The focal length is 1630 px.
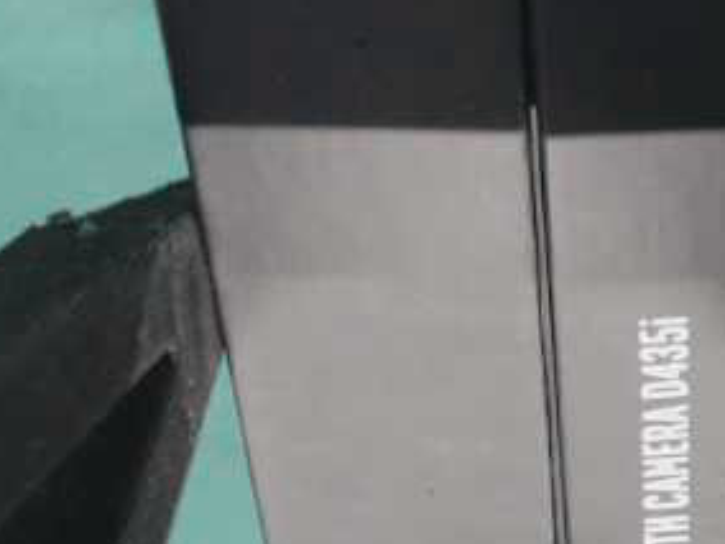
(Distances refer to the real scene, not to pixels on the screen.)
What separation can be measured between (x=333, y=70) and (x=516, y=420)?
0.042 meters

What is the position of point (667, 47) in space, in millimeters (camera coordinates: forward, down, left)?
(130, -18, -25)

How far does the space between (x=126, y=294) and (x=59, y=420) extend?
0.62 inches

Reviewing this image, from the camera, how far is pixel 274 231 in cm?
14.6

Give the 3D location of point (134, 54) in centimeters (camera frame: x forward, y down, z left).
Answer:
(30.2, -4.0, 4.2)

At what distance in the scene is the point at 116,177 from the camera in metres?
0.315

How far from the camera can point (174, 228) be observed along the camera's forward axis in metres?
0.145

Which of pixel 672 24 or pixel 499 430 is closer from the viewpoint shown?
pixel 672 24

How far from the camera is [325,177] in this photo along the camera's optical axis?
142 millimetres

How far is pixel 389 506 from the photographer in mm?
165

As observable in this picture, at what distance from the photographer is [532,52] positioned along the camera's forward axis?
0.132 metres

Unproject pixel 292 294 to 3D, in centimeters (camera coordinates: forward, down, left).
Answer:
(15.0, 0.2, 0.6)

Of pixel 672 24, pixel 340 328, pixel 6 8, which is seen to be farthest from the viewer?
pixel 6 8

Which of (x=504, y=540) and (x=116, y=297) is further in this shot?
(x=504, y=540)

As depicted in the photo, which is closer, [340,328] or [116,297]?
[116,297]

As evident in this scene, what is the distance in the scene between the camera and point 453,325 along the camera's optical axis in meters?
0.151

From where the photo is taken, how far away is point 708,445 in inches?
6.17

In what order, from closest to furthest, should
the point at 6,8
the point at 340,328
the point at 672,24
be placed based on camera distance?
the point at 672,24, the point at 340,328, the point at 6,8

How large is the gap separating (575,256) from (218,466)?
0.212m

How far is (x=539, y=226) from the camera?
14.3 centimetres

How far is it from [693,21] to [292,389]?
0.054 metres

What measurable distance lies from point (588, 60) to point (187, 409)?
0.050 metres

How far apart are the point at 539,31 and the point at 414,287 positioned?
0.095 feet
